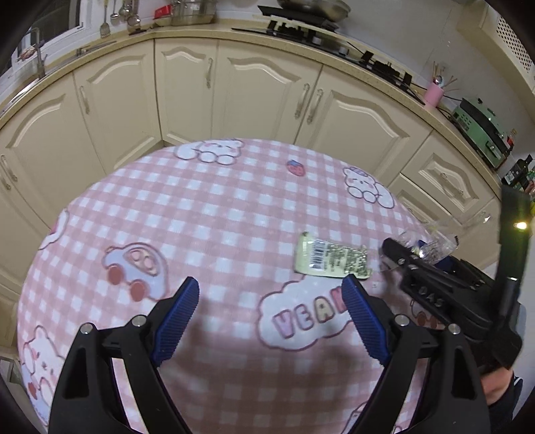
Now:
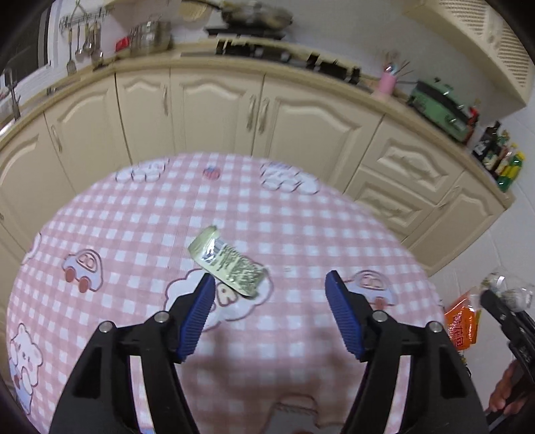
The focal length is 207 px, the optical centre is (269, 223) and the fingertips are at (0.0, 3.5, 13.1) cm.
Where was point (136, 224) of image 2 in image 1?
[212, 219]
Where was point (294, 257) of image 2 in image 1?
[380, 274]
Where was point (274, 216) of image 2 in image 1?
[362, 228]
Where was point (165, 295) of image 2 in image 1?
[257, 311]
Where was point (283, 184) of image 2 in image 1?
[365, 193]
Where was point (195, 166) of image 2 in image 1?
[275, 157]
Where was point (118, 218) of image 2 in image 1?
[185, 207]
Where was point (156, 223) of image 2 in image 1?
[240, 221]
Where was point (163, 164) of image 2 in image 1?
[236, 146]
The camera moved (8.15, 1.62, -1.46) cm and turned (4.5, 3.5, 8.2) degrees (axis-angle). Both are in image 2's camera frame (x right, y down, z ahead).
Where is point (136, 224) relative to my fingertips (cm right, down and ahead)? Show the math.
In image 1: (212, 219)
Lens distortion: too large to triangulate
Depth by eye ≈ 18.5 cm
Right of the camera ≈ -14.0 cm
Down from the camera ≈ 0.1 cm
Offset = (right, down, depth) - fingertips = (-14.0, 0.1, 18.5) - (0.0, 3.5, 13.1) = (-14.0, -3.4, 5.4) cm
Between the fingers? no
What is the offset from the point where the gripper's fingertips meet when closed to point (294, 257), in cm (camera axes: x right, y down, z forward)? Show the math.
In image 1: (380, 274)
Lens distortion: too large to triangulate
Depth by eye ≈ 19.5 cm
Right of the camera = (x - centre x) · depth / focal length = (294 - 269) · 19.5 / 207 = 2.4 cm
Down from the camera = (y - centre y) · depth / focal length = (257 - 223) · 19.5 / 207 = 3.2 cm
Offset = (right, down, depth) - fingertips = (2.4, 3.2, 19.5) - (0.0, 3.5, 13.1) = (2.4, -0.3, 6.4) cm
Between the fingers? no
